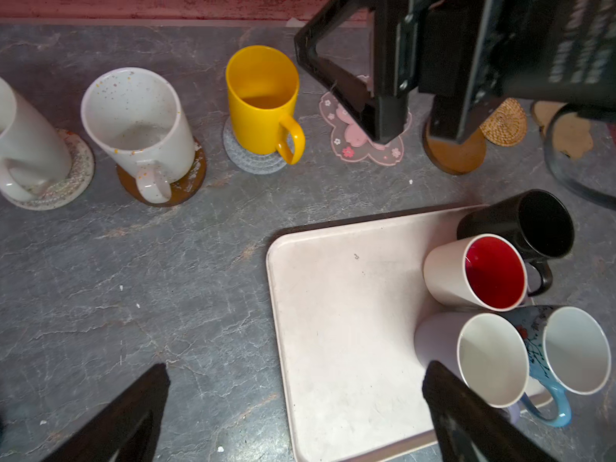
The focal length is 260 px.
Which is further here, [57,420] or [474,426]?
[57,420]

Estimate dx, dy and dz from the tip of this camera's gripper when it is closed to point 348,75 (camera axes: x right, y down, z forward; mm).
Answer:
(26, -127, 43)

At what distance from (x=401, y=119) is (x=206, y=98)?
13.83 inches

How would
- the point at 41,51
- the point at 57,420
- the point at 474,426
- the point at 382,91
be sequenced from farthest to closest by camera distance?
the point at 41,51
the point at 57,420
the point at 382,91
the point at 474,426

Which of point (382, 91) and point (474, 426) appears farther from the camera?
point (382, 91)

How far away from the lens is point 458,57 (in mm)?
95

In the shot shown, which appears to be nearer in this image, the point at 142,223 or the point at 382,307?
the point at 142,223

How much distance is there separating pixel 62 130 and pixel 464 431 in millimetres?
475

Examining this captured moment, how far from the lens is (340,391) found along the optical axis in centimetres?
33.0

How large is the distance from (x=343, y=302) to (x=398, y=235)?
12.7 cm

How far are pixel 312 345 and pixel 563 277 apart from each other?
42.8cm

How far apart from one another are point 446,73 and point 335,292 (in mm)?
288

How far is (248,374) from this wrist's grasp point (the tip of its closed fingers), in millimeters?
256

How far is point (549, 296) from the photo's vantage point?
427mm

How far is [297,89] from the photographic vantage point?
0.960 ft

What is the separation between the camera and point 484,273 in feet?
1.215

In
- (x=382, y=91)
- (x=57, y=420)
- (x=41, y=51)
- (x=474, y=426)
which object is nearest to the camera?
(x=474, y=426)

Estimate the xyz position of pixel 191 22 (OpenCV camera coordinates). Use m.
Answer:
(-0.191, -0.320, 0.414)

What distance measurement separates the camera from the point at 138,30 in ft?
1.250

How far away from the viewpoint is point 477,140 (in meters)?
0.450

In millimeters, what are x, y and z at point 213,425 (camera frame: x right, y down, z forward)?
(-110, 210, 296)

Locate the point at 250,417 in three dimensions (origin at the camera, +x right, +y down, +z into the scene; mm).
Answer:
(-69, 206, 306)

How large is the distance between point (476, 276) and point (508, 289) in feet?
0.169

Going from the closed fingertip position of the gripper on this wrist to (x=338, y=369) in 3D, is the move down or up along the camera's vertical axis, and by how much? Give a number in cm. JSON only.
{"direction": "down", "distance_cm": 11.6}

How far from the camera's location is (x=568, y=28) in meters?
0.089

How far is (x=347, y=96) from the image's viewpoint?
5.30 inches

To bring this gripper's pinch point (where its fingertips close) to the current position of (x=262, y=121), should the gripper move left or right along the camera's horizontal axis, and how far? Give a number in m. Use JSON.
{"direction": "left", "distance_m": 0.047}
